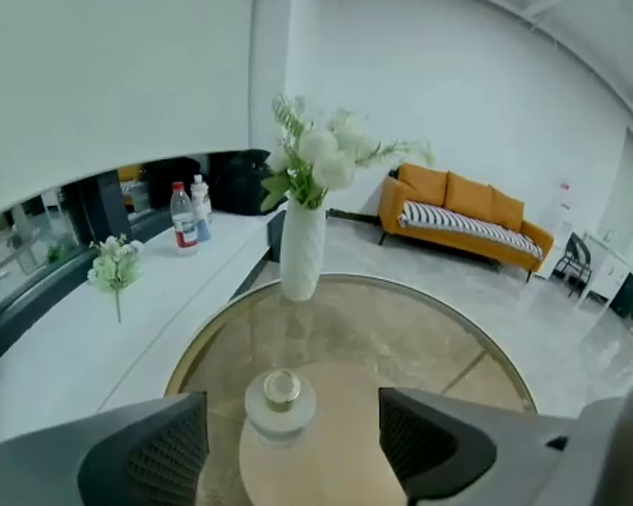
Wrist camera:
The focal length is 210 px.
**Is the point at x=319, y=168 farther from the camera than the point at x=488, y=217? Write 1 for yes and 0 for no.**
0

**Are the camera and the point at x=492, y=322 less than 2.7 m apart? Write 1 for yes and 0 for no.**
1

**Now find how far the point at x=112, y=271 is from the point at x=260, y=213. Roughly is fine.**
0.71 m.

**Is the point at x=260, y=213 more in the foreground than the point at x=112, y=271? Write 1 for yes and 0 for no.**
0

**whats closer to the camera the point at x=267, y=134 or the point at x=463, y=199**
The point at x=267, y=134.

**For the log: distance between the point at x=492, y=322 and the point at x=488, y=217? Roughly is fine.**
1.24 m.

